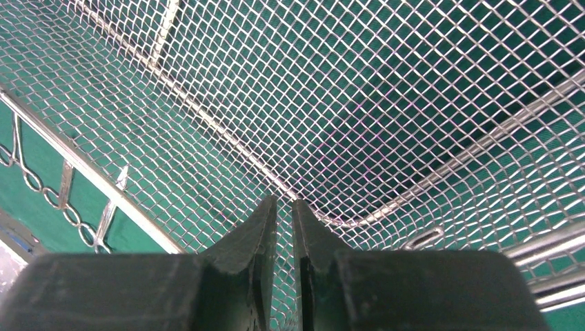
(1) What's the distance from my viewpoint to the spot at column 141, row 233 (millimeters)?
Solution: Approx. 271 mm.
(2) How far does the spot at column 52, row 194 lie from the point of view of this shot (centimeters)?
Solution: Approx. 31.3 cm.
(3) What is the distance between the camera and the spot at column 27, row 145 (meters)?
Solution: Approx. 0.287 m.
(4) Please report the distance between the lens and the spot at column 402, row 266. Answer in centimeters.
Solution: Approx. 3.4 cm.
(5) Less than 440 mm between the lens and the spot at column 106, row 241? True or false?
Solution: True.
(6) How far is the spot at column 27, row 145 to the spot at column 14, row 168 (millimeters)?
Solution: Approx. 62 mm.
